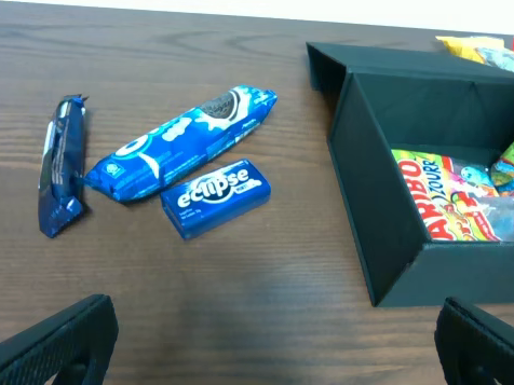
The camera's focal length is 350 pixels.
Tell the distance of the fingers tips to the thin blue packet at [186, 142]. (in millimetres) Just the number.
211

